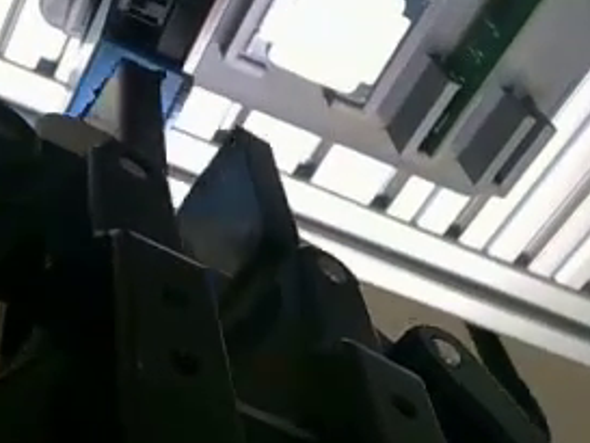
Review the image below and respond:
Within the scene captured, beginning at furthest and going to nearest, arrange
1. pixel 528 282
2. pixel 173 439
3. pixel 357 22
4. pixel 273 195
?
1. pixel 528 282
2. pixel 357 22
3. pixel 273 195
4. pixel 173 439

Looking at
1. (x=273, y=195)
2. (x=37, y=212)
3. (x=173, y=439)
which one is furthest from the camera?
(x=273, y=195)

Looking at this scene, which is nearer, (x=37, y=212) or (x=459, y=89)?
(x=37, y=212)

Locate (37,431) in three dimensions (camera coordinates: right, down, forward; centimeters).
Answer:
(-2.4, 1.9, 7.7)

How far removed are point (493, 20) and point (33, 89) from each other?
17.8 cm

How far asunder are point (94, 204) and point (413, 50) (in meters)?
0.251

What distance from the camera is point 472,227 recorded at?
0.403 metres

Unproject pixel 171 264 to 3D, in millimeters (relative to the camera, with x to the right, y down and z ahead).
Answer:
(-14, 5, 99)

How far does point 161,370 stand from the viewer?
0.082m

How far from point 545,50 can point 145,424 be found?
308 millimetres

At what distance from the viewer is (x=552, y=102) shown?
367 mm

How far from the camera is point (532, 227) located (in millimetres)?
408

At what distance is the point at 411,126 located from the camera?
0.339 metres

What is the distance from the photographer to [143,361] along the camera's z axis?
0.082 m

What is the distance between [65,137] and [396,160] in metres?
0.258

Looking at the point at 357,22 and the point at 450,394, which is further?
the point at 357,22

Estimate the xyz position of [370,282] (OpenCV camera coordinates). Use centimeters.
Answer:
(3.4, 2.8, 41.3)

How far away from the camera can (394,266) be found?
41.2 centimetres

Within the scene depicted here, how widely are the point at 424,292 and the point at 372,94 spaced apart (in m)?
0.123

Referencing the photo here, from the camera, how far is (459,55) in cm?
33.7

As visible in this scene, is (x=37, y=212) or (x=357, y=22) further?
(x=357, y=22)

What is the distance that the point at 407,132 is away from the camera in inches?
13.41

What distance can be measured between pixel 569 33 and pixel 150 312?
0.297 m
